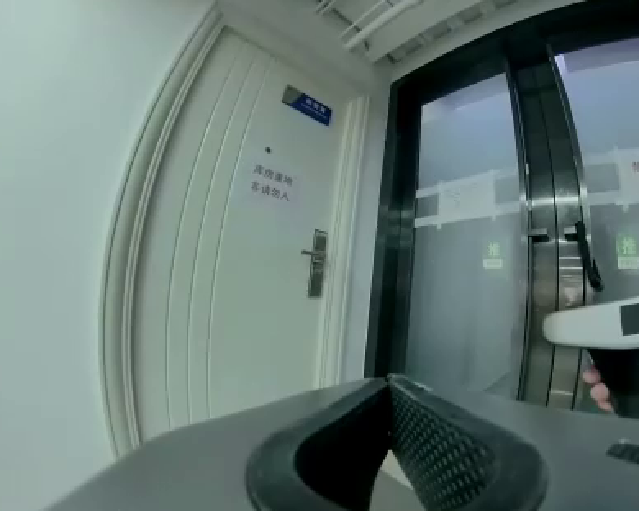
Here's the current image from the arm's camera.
Point column 521, row 164 and point column 559, row 226: which one is nearer to the camera?

point column 559, row 226

What depth would a depth sensor at the camera report for point column 351, row 159, in centimetres?

132

What's the camera's distance to point column 307, row 293, in centimetres?

121

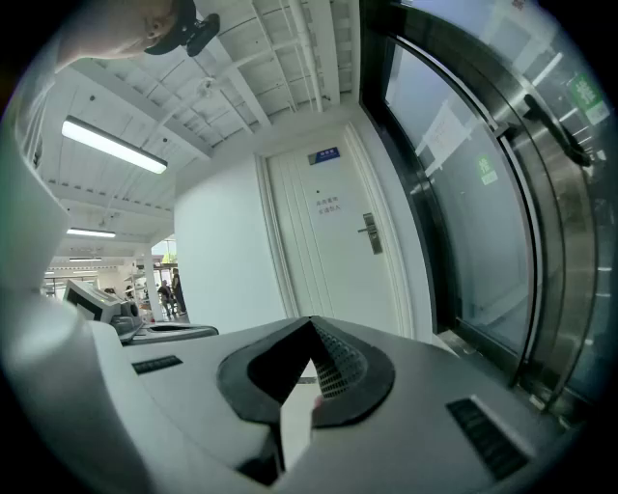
Point column 300, row 208 and point column 180, row 280: which one is nearer to the camera?

point column 300, row 208

What depth would a depth sensor at the camera report for point column 187, row 207, in centimetres?

150

What's the camera's distance to point column 218, row 132, in centimetres?

132

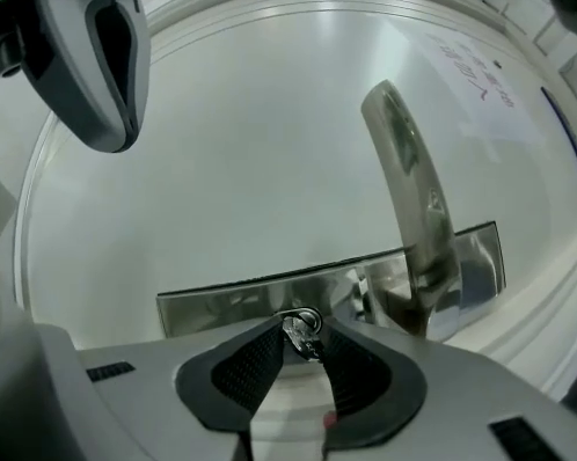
Point column 440, row 183 and point column 421, row 278: which one is nearer to the camera?

point column 421, row 278

What depth would a depth sensor at the camera report for point column 355, row 137, in centimetres?

14

What's the camera's distance to point column 299, row 248, in centimetres?

13

